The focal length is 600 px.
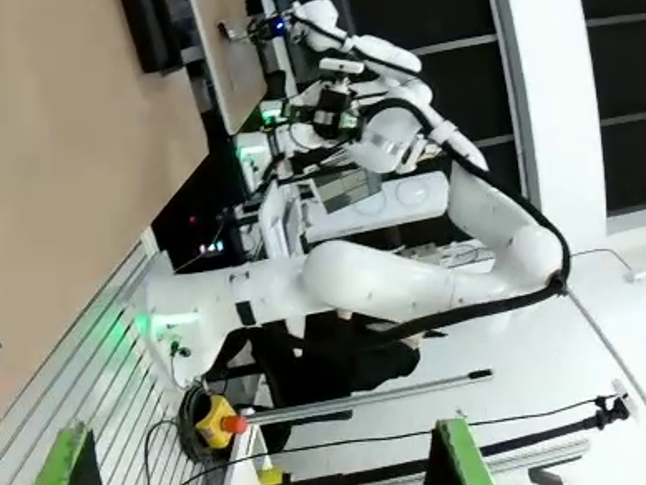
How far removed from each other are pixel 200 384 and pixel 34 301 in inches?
28.38

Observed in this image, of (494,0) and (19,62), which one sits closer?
(19,62)

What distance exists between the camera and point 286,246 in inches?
95.48

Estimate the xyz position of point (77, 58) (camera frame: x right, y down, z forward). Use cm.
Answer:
(-27.2, -20.9, 61.5)

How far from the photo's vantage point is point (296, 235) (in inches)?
106.81

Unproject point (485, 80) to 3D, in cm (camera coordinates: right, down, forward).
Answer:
(141.2, -139.0, 493.3)

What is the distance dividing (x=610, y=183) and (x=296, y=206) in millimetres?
3692

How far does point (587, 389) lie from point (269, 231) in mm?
2487

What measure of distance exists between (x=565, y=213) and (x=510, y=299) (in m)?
4.558

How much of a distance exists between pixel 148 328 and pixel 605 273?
4577 mm

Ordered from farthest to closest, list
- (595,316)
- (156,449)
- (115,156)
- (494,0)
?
(494,0) → (595,316) → (156,449) → (115,156)

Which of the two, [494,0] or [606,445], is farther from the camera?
[494,0]

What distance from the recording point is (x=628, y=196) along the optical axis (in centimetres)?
524.8

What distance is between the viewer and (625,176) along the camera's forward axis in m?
5.172

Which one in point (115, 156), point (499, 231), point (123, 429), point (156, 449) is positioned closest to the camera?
point (115, 156)

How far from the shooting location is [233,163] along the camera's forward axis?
1996 millimetres

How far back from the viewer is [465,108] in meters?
5.033

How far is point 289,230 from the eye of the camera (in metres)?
2.568

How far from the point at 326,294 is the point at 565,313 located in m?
3.881

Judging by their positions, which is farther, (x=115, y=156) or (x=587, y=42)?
(x=587, y=42)

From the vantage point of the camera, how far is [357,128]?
1.093m

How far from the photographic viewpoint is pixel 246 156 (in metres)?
2.052

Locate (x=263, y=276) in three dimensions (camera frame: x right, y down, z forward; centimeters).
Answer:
(-10.0, 5.7, 100.5)
